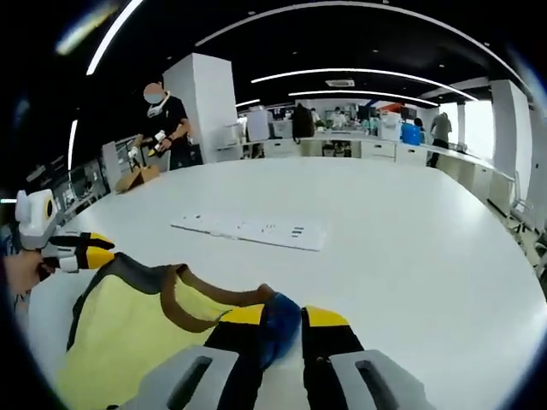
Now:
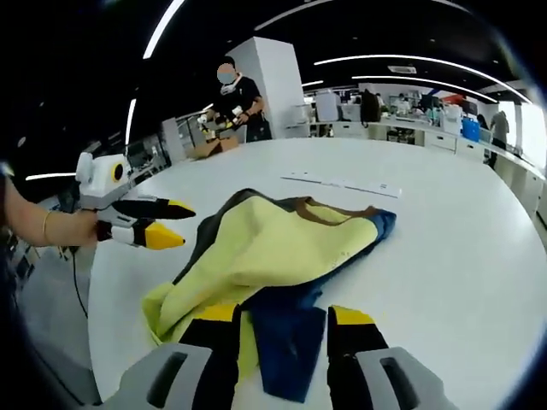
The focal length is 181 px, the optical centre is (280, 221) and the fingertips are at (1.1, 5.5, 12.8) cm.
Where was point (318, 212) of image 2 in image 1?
[185, 299]
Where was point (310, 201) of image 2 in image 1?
[183, 272]
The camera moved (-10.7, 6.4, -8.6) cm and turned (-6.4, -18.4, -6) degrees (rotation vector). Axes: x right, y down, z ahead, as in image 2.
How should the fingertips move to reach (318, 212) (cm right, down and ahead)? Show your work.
Match in image 1: (185, 299)
Lens distortion: too large to triangulate
Depth ≈ 27.8 cm
Right of the camera = (x - centre x) × depth / focal length = (318 - 280) × 27.8 / 181 = 5.8 cm
Down from the camera = (y - centre y) × depth / focal length = (212 - 221) × 27.8 / 181 = -1.4 cm
From the fingertips = (right, down, depth) - fingertips = (5.8, -1.4, 27.8) - (1.1, 5.5, 12.8) = (4.7, -6.9, 15.0) cm
Between the fingers? no
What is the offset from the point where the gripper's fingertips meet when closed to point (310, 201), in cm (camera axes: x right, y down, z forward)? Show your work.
Match in image 1: (183, 272)
Lens distortion: too large to triangulate
Depth ≈ 31.4 cm
Right of the camera ≈ 5.3 cm
Down from the camera ≈ -3.7 cm
From the fingertips = (right, down, depth) - fingertips = (5.3, -3.7, 31.4) - (1.1, 5.5, 12.8) = (4.2, -9.2, 18.6) cm
Between the fingers? no
